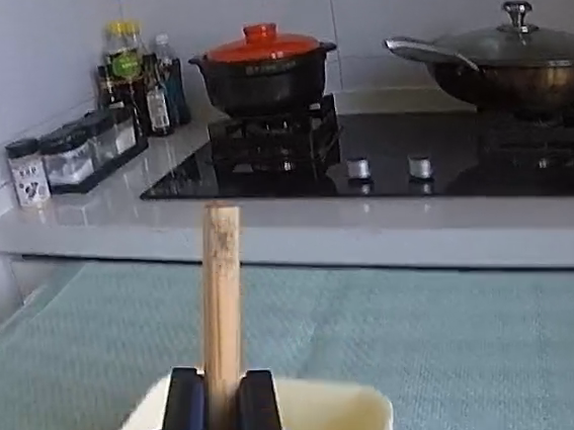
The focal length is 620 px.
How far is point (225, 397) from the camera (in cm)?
12.2
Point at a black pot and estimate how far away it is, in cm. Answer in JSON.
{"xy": [285, 84], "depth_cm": 97.1}
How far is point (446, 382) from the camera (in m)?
0.538
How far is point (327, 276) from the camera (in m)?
0.752
